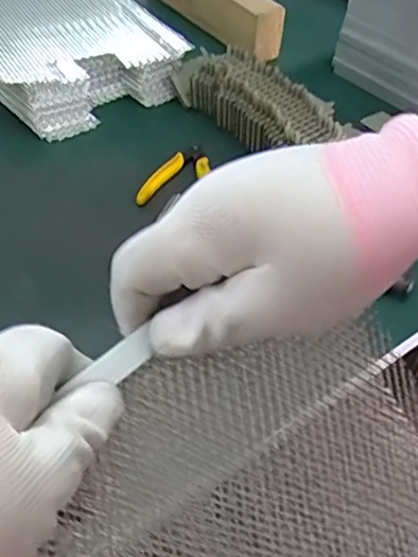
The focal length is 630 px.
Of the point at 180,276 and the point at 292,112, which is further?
the point at 292,112

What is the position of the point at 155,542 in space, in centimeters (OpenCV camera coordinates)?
(-2.9, 14.4, 33.5)

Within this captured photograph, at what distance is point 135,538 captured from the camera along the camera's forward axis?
0.331m

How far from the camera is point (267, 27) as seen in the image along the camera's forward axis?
82.7cm

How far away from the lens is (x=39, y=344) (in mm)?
212

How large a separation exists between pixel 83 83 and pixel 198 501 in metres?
0.500

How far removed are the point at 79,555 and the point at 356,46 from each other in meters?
0.692

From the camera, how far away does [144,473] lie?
1.134ft

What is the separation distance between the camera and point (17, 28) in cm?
76.5

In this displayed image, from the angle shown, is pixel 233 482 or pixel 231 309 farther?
pixel 233 482

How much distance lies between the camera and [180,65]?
763 millimetres

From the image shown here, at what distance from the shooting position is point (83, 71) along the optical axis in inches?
28.21

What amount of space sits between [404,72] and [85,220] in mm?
427

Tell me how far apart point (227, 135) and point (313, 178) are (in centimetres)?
50.8

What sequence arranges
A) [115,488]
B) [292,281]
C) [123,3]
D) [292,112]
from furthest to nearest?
[123,3], [292,112], [115,488], [292,281]

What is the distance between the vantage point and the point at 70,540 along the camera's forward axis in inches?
12.46

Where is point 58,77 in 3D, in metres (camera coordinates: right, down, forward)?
(-0.160, -0.213, 0.683)

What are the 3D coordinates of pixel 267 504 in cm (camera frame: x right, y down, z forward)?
(3.4, 13.2, 36.2)

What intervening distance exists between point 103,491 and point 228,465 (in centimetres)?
7.3

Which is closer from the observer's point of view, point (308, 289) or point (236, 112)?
point (308, 289)

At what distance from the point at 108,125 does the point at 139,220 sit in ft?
0.584

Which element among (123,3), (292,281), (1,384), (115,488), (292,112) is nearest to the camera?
(1,384)

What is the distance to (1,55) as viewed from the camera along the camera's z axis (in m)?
0.702
